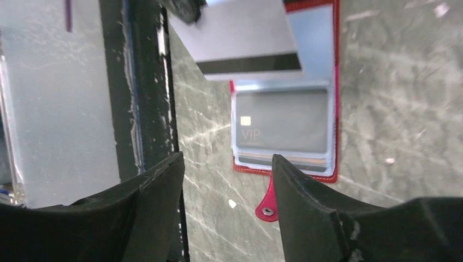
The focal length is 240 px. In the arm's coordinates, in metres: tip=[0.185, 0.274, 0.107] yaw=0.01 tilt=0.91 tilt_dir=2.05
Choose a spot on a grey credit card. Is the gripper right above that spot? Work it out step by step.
Grey credit card: pixel (282, 117)
Spot straight below the gripper: (273, 143)
Error right in the image ≈ 0.007 m
Error up in the image ≈ 0.024 m
Image right, in the arm's axes = (cos(yaw), sin(yaw)) = (cos(0.01), sin(0.01)) = (1.000, 0.010)
Image up, in the arm's axes = (-sin(yaw), cos(yaw)) = (-0.010, 1.000)
Move = error right × image right + error up × image up = 0.007 × (1.000, 0.010) + 0.024 × (-0.010, 1.000) = (0.007, 0.024) m
New position = tip + move = (0.185, 0.274) + (0.007, 0.024) = (0.192, 0.298) m
Length of the move = √(0.007² + 0.024²) = 0.025 m
Lined up (within 0.02 m)? 0.025 ≥ 0.02, so no
